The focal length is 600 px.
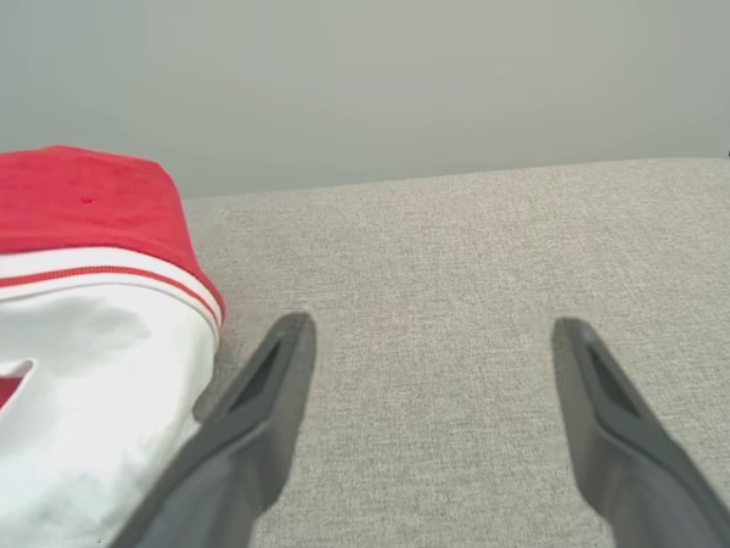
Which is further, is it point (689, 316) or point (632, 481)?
point (689, 316)

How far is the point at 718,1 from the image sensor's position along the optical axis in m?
0.51

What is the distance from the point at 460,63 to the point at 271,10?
0.18 metres

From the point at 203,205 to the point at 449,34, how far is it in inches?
11.20

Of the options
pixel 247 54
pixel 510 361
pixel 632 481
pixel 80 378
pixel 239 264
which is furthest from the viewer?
pixel 247 54

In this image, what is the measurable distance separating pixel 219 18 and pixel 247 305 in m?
0.37

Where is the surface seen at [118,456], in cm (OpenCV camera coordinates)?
(-7.1, 5.3, 17.7)

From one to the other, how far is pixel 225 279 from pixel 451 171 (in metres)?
0.36

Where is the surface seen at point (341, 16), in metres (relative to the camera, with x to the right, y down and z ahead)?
(-0.021, -0.236, 0.549)

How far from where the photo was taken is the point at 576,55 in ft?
1.80

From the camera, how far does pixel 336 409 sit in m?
0.24

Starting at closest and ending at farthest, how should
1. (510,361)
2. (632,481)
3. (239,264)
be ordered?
(632,481) < (510,361) < (239,264)

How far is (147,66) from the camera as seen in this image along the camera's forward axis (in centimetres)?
59.5

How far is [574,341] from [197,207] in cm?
37.3

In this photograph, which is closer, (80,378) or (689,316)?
(80,378)

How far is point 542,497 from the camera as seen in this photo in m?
0.20

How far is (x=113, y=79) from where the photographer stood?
0.60m

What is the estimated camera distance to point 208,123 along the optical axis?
24.56 inches

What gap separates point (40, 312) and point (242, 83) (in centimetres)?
45.4

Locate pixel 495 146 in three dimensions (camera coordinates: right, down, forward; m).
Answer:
(0.136, -0.132, 0.609)

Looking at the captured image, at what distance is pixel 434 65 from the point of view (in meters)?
0.57

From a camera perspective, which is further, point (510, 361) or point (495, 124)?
point (495, 124)

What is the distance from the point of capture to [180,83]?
60.2 centimetres
